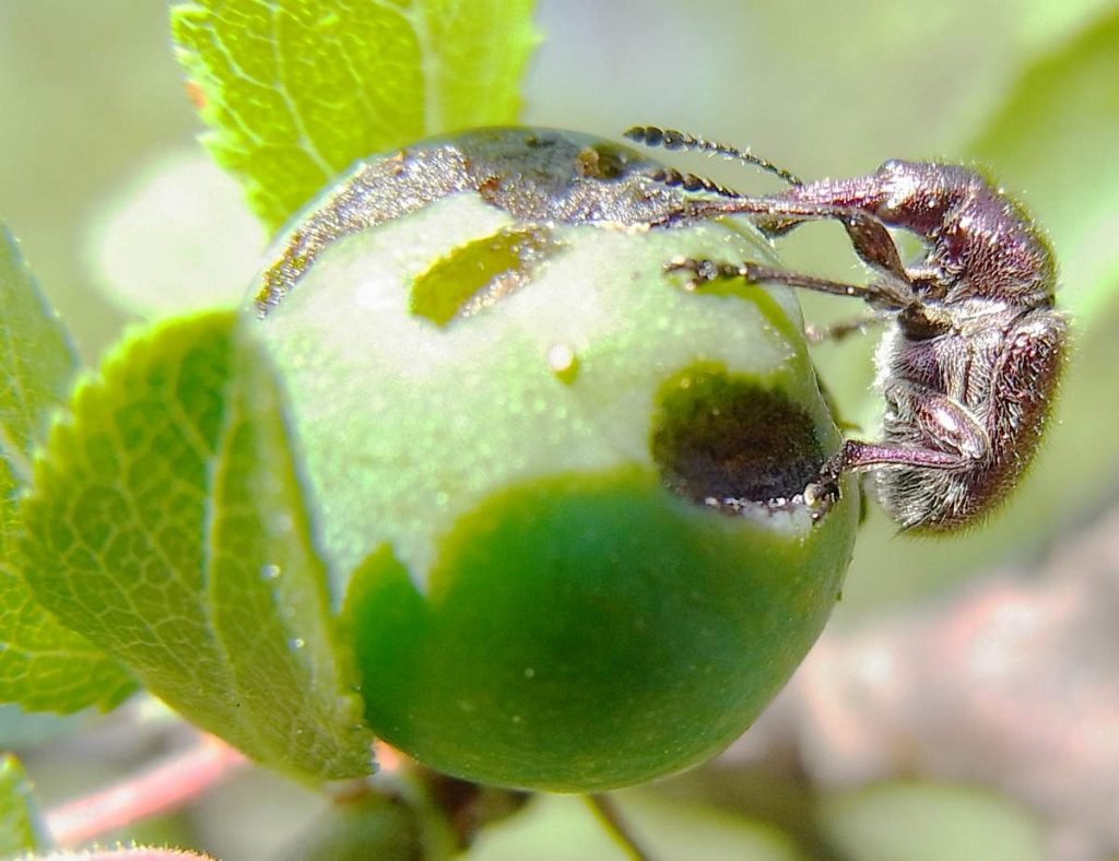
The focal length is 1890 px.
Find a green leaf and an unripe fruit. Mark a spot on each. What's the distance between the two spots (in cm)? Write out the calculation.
Green leaf: at (196, 546), depth ≈ 3.2 cm
Unripe fruit: at (551, 460), depth ≈ 3.3 cm
Difference across the image ≈ 0.6 cm
Depth difference = 3.3 − 3.2 = 0.1 cm
Distance = √(difference across the image² + depth difference²) = √(0.6² + 0.1²) = 0.6 cm
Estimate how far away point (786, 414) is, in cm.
3.6
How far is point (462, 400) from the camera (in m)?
0.033
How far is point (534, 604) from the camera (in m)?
0.034
